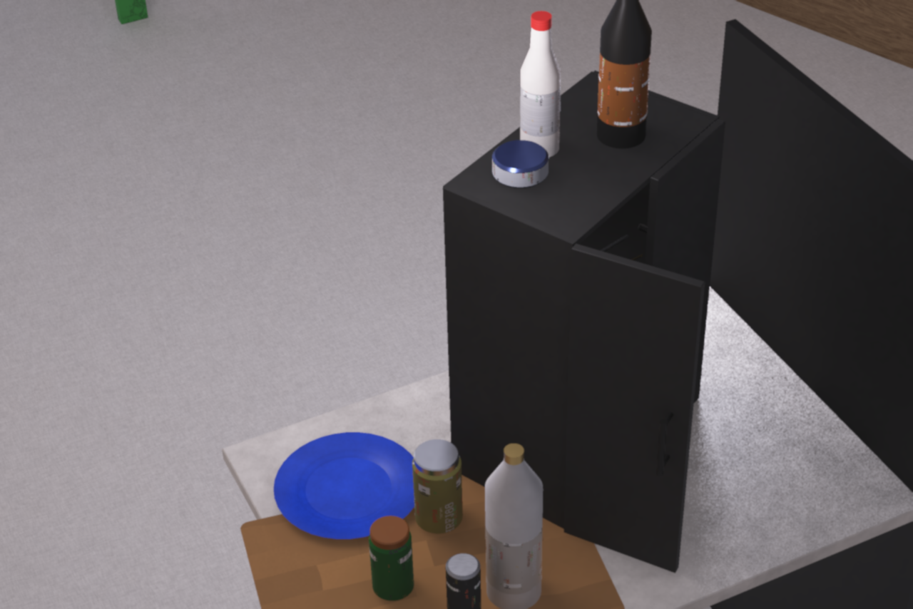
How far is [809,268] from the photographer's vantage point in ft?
9.619

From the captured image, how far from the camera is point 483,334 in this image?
8.729ft

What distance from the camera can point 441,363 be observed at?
172.32 inches

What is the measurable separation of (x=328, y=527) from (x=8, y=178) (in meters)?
2.635

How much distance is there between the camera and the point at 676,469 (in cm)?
257.8

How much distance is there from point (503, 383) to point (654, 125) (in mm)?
471

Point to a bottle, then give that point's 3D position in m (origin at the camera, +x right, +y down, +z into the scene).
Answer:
[513, 532], at (0.087, 0.344, 2.553)

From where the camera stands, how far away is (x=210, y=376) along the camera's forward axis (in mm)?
4357

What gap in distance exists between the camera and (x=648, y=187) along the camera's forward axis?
9.296 ft

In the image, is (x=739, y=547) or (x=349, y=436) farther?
(x=349, y=436)

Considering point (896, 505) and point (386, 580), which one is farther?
point (896, 505)

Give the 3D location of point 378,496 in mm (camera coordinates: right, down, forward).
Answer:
(-132, 325, 2862)

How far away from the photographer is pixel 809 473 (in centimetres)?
288.8

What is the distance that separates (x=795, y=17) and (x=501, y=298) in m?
3.378

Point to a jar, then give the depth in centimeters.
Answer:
(391, 558), 262.0 centimeters

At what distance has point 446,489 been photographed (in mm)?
2730

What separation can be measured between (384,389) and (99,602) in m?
0.926

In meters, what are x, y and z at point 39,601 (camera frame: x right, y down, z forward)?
(-0.933, 0.665, 3.785)

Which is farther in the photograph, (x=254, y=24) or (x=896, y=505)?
(x=254, y=24)
